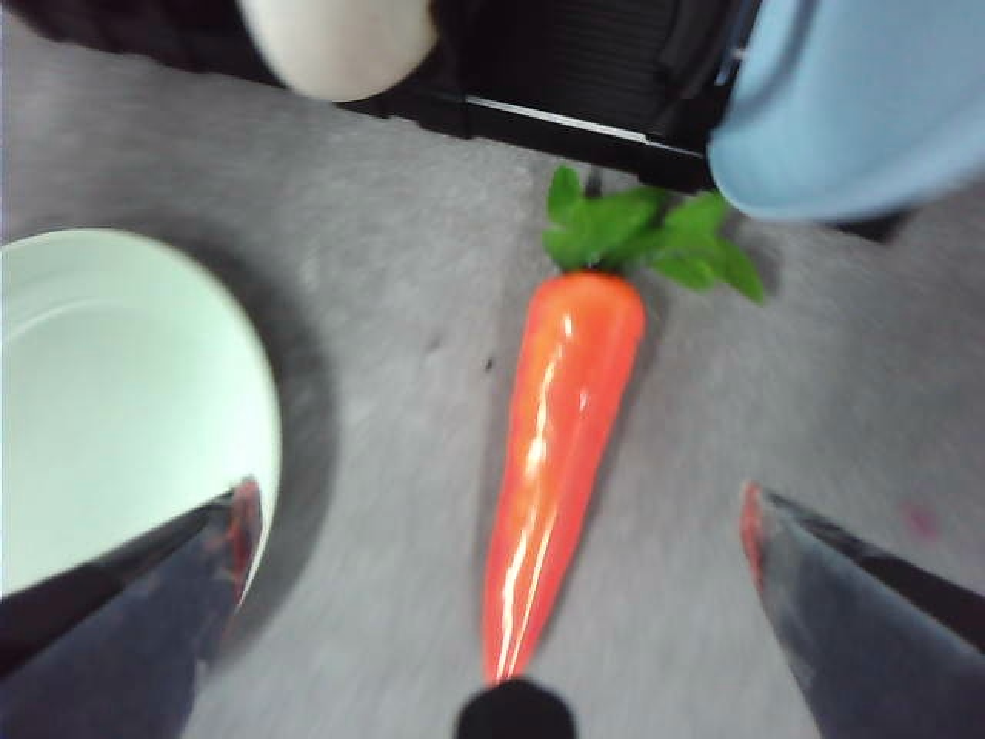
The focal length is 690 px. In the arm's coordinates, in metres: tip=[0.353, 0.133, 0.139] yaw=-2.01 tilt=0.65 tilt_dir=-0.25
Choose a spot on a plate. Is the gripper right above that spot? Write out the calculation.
Plate: pixel (108, 401)
Where the gripper would land: (546, 525)
Offset right in the picture ≈ -0.186 m
Offset up in the picture ≈ 0.052 m
Picture right, in the arm's axes = (cos(yaw), sin(yaw)) = (cos(-2.01), sin(-2.01)) = (-0.425, -0.905)
Picture up, in the arm's axes = (-sin(yaw), cos(yaw)) = (0.905, -0.425)
Move = offset right × picture right + offset up × picture up = -0.186 × (-0.425, -0.905) + 0.052 × (0.905, -0.425) = (0.126, 0.146) m
Goal = tip + move = (0.353, 0.133) + (0.126, 0.146) = (0.479, 0.279) m
Length of the move = √(0.126² + 0.146²) = 0.193 m
Lined up (within 0.02 m)? 0.193 ≥ 0.02, so no
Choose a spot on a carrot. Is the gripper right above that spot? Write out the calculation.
Carrot: pixel (554, 448)
Where the gripper would land: (546, 525)
Offset right in the picture ≈ 0.004 m
Offset up in the picture ≈ 0.025 m
Picture right, in the arm's axes = (cos(yaw), sin(yaw)) = (cos(-2.01), sin(-2.01)) = (-0.425, -0.905)
Picture up, in the arm's axes = (-sin(yaw), cos(yaw)) = (0.905, -0.425)
Move = offset right × picture right + offset up × picture up = 0.004 × (-0.425, -0.905) + 0.025 × (0.905, -0.425) = (0.021, -0.014) m
Goal = tip + move = (0.353, 0.133) + (0.021, -0.014) = (0.374, 0.119) m
Length of the move = √(0.021² + (-0.014)²) = 0.025 m
Lined up (within 0.02 m)? 0.025 ≥ 0.02, so no
